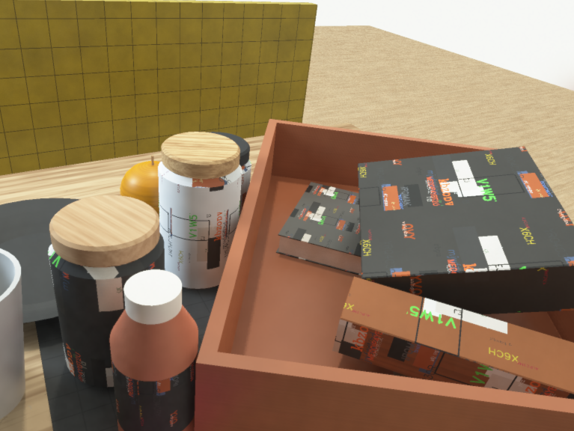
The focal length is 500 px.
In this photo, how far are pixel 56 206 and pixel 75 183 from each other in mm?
83

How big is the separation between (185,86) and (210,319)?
585 millimetres

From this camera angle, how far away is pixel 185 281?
42.9 cm

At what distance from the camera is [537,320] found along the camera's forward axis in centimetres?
45.2

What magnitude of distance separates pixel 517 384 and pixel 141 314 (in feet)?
0.786

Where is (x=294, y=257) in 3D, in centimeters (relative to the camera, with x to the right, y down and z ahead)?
(0.7, 4.2, 49.4)

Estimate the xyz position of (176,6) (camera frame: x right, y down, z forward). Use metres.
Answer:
(-0.163, -0.310, 0.740)

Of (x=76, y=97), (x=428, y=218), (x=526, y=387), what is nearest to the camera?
(x=526, y=387)

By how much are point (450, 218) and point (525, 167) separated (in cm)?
10.3

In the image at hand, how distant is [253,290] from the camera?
1.455 ft

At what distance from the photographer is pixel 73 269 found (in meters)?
0.290

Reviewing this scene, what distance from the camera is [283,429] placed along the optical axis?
297 mm

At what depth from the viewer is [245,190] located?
0.486 meters

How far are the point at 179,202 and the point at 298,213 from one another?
166 mm

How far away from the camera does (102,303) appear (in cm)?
29.8

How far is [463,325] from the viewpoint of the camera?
1.128 ft

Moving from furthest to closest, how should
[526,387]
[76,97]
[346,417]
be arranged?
[76,97] → [526,387] → [346,417]

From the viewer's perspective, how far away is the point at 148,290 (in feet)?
0.864

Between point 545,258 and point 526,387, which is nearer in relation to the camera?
point 526,387

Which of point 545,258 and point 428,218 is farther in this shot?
point 428,218

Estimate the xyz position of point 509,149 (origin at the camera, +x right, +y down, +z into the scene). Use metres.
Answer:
(0.216, -0.064, 0.484)

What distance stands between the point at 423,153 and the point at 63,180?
432 millimetres

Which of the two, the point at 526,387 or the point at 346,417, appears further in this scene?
the point at 526,387
